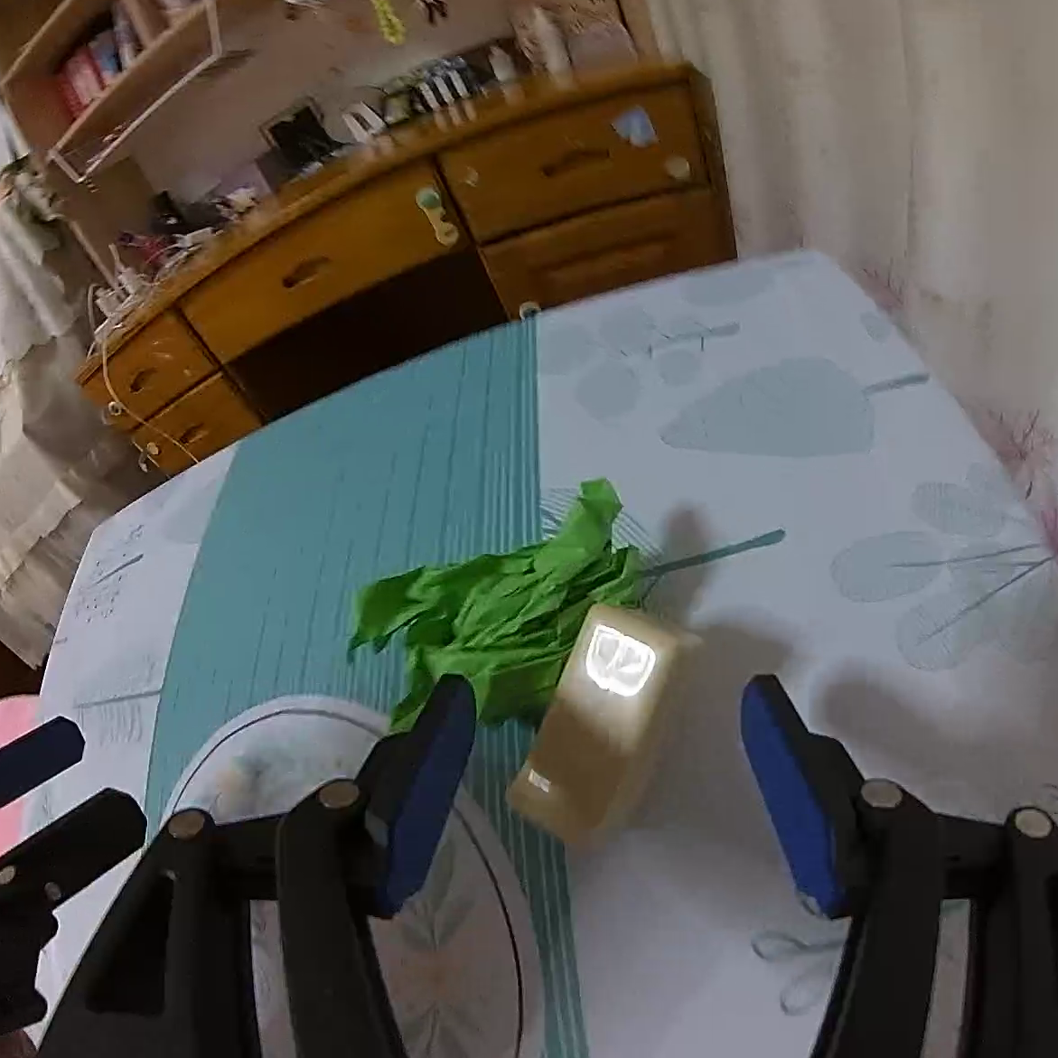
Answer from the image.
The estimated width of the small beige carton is 3 cm.
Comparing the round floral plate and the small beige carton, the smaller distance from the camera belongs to the small beige carton.
